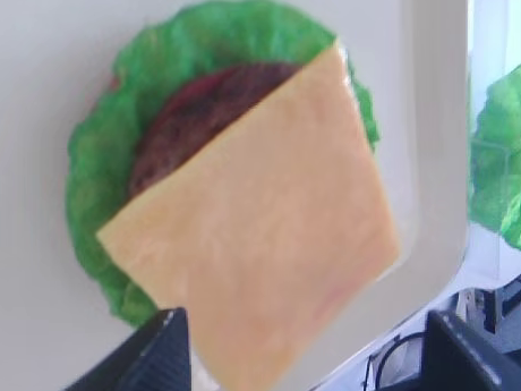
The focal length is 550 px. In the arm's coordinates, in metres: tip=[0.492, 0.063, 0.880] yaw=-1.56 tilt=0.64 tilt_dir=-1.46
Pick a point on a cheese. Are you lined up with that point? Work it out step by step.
Cheese: pixel (263, 223)
Going straight down, the gripper lands at: (205, 262)
Error right in the picture ≈ 0.020 m
Error up in the picture ≈ 0.008 m
Picture right, in the arm's axes = (cos(yaw), sin(yaw)) = (cos(-1.56), sin(-1.56)) = (0.011, -1.000)
Picture up, in the arm's axes = (-sin(yaw), cos(yaw)) = (1.000, 0.011)
Move = error right × picture right + error up × picture up = 0.020 × (0.011, -1.000) + 0.008 × (1.000, 0.011) = (0.008, -0.020) m
Target = tip + move = (0.492, 0.063) + (0.008, -0.020) = (0.500, 0.043) m
Length of the move = √(0.008² + (-0.020)²) = 0.022 m
Lined up (within 0.02 m)? 0.022 ≥ 0.02, so no
